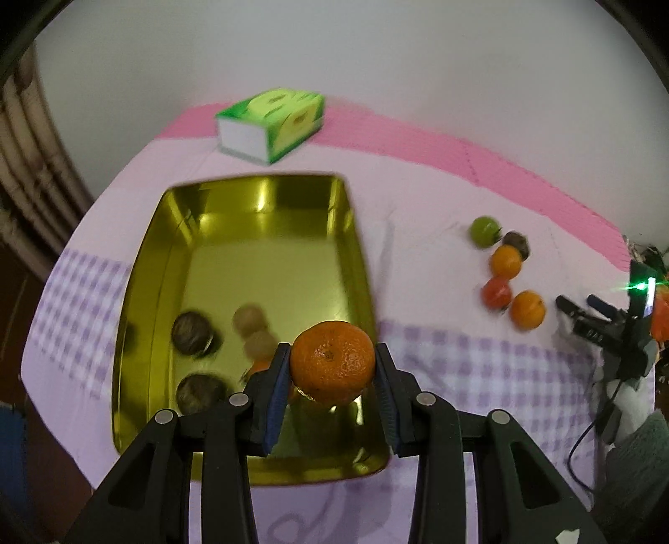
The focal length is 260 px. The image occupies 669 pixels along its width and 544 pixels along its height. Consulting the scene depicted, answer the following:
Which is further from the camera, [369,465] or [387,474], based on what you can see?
[387,474]

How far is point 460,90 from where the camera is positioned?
31.6 cm

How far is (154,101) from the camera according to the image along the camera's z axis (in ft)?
1.250

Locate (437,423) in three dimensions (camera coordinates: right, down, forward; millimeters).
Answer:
(31, 41, 63)

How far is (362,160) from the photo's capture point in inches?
12.61

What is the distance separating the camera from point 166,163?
0.982 feet

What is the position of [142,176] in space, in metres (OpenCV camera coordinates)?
(-0.286, -0.162, 0.284)

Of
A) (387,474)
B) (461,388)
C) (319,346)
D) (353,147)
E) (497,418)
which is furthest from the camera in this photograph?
(353,147)

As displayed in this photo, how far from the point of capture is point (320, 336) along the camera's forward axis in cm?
10.7

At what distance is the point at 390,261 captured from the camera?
0.240 m

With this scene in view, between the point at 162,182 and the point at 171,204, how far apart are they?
0.378ft

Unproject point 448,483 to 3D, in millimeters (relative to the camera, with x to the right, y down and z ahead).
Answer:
(27, 46, 42)

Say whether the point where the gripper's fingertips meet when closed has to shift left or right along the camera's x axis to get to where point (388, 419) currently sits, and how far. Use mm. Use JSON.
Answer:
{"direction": "right", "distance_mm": 19}

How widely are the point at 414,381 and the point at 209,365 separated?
0.158 meters

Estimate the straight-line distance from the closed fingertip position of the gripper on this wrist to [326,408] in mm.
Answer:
69

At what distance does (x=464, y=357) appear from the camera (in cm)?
19.8

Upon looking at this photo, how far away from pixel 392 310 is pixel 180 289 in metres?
0.191

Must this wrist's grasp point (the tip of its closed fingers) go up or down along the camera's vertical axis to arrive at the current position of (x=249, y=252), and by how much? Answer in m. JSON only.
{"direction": "up", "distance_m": 0.065}

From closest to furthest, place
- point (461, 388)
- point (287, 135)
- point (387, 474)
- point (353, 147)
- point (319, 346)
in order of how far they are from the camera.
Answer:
point (319, 346), point (387, 474), point (461, 388), point (287, 135), point (353, 147)

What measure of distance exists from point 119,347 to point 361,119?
1.543 ft

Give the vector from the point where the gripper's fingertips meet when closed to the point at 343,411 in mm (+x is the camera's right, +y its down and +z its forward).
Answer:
(8, 58, 42)

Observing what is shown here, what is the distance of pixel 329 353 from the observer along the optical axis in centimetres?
10.1

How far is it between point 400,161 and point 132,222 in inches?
14.49

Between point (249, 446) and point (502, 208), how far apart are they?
40.4cm

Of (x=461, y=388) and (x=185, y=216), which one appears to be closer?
(x=461, y=388)

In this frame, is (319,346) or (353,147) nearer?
(319,346)

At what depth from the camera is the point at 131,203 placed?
0.256 m
